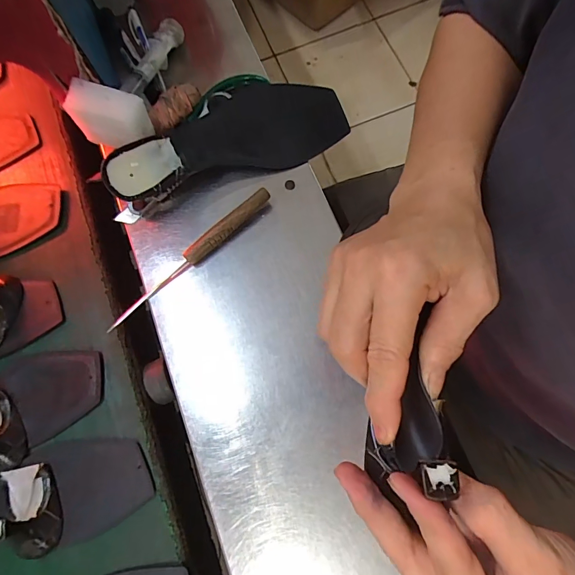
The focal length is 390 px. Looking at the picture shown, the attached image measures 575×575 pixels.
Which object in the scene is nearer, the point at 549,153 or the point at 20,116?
the point at 549,153

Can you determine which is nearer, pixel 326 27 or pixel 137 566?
pixel 137 566

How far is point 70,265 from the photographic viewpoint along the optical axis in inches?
16.03

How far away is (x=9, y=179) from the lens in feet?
1.445

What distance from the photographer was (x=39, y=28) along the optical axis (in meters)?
0.301

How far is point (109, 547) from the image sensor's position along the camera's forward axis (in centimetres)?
33.3

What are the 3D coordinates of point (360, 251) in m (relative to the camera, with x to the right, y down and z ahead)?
(0.038, -0.019, 0.202)

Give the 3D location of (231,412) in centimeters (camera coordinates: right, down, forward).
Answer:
(-4.9, 10.7, 33.9)

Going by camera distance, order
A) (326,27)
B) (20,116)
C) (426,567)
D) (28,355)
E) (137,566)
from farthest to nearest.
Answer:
(326,27)
(20,116)
(28,355)
(137,566)
(426,567)

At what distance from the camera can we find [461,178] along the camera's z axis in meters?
0.226

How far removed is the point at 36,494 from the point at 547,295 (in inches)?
16.41

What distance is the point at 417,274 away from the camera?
0.612ft

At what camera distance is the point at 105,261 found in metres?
0.404

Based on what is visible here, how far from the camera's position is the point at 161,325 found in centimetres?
36.8

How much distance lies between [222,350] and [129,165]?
192mm

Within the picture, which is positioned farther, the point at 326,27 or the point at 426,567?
the point at 326,27

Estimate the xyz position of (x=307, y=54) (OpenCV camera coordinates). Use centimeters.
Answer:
(7.7, -87.9, 148.5)

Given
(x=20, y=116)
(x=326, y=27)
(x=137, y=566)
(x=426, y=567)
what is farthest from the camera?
(x=326, y=27)

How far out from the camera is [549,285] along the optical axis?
213 millimetres

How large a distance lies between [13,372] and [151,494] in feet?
0.586

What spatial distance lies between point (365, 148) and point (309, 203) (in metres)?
1.067

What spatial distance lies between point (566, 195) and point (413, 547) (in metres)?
0.190

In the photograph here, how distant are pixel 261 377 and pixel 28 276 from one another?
0.265m
